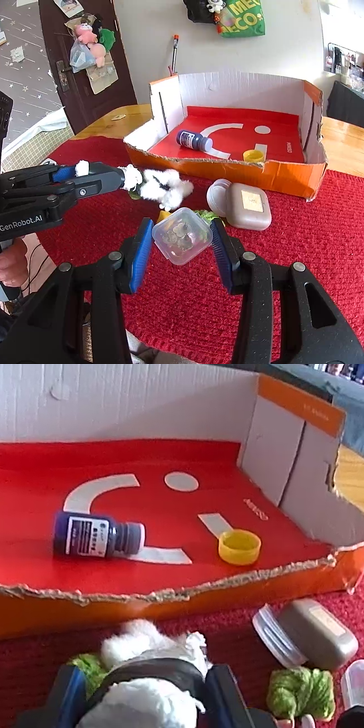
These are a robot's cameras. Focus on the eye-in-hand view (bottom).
The width of the blue bottle at (97,537) is 2.7 centimetres.
In this image, the depth of the open cardboard box at (143,607) is roughly 20.4 centimetres.
At its longest, the blue bottle at (97,537) measures roughly 5.8 centimetres.
In camera coordinates, the blue bottle at (97,537) has a depth of 25.6 centimetres.
From where the picture was taken, the yellow cap at (239,548) is about 30.2 centimetres away.
